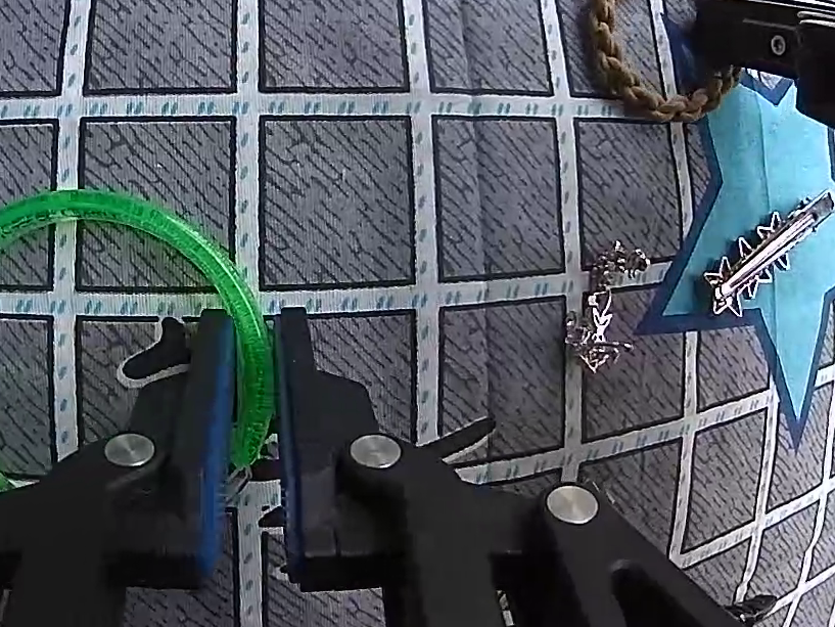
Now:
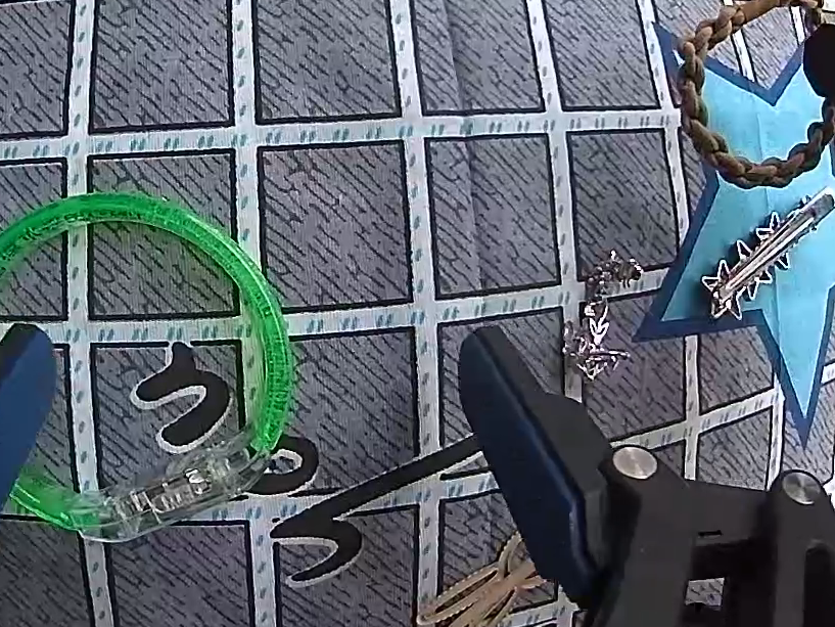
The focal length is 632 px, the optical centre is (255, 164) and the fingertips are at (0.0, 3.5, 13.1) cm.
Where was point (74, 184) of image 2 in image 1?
[65, 147]
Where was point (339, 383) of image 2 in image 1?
[336, 366]
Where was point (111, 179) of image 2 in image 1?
[105, 143]
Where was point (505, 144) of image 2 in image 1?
[513, 126]
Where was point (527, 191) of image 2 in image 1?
[534, 176]
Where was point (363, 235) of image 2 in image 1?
[366, 213]
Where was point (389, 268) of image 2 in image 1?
[392, 248]
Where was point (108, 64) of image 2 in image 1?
[107, 24]
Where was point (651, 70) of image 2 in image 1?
[659, 61]
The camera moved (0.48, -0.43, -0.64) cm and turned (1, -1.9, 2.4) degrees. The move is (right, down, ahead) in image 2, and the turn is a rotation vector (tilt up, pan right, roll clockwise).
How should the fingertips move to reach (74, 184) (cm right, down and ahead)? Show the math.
Match in image 1: (65, 147)
Lens distortion: too large to triangulate
Estimated depth ≈ 14.5 cm
Right of the camera ≈ -4.3 cm
Down from the camera ≈ 0.5 cm
Offset = (right, down, depth) − fingertips = (-4.3, 0.5, 14.5) − (0.0, 3.5, 13.1) = (-4.3, -3.0, 1.4) cm
Between the fingers? no
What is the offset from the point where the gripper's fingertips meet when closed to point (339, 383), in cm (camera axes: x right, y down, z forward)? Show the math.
Match in image 1: (336, 366)
Lens distortion: small
Without the rotation = (336, 366) rotated by (-1, 1.9, -2.4) degrees = (367, 375)
Parallax in x = 367 − 339 = 28 px
Pixels from centre = 367 − 255 = 112 px
Depth = (focal length × move right − pixels from centre × move ahead) / parallax = (632 × 0.48 − 112 × (-0.64)) / 28 = (303.36 − (-71.68)) / 28 = 375.04 / 28 = 13.4 cm
Right of the camera ≈ 1.9 cm
Down from the camera ≈ 4.9 cm
Offset = (right, down, depth) − fingertips = (1.9, 4.9, 13.4) − (0.0, 3.5, 13.1) = (1.9, 1.4, 0.3) cm
Between the fingers? maybe
